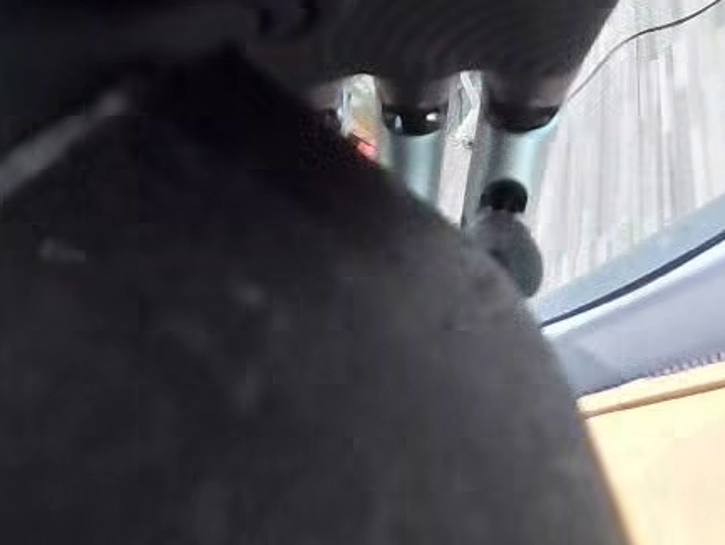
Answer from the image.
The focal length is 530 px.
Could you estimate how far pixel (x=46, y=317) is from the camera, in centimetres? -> The camera is 4.4 centimetres from pixel (x=46, y=317).
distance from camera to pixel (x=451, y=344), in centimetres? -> Depth: 6.4 centimetres.
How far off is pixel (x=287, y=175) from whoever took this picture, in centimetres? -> I'd say 6.4 centimetres.
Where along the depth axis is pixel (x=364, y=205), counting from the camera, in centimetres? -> Around 6.7 centimetres.
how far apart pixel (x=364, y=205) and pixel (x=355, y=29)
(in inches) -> 1.1 inches or so.
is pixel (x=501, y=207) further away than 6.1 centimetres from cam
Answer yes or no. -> yes
